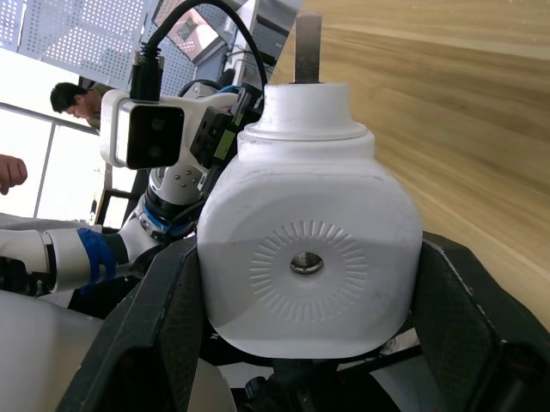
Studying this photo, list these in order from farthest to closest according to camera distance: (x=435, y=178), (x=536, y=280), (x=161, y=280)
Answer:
(x=435, y=178) > (x=536, y=280) > (x=161, y=280)

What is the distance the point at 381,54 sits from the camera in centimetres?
43.3

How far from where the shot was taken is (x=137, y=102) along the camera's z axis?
8.63 inches

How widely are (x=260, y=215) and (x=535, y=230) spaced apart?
0.827 ft

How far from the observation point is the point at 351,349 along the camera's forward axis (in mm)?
94

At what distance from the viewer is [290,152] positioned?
80 millimetres

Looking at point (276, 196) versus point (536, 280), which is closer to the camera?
point (276, 196)

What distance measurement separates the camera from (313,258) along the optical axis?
88 millimetres

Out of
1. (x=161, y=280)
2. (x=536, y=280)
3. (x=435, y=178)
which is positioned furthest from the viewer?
(x=435, y=178)

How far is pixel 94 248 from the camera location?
1.125 feet

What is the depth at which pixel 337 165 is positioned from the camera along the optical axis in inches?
3.11

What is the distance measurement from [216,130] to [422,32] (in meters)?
0.291

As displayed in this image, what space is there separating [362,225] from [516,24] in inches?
12.81

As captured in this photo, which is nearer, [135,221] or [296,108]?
[296,108]

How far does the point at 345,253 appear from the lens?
83mm

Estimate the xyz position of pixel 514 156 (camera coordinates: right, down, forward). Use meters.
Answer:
(0.191, -0.042, 0.264)

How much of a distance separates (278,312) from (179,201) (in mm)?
290

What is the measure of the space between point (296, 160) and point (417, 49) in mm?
380

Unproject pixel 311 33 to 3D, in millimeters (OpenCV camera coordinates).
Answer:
(10, -46, 86)

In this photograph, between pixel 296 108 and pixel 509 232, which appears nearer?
pixel 296 108

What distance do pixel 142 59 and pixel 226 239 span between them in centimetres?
18.7

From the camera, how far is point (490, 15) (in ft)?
1.015

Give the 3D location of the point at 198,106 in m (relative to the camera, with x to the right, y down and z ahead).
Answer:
(-0.062, -0.083, 0.270)
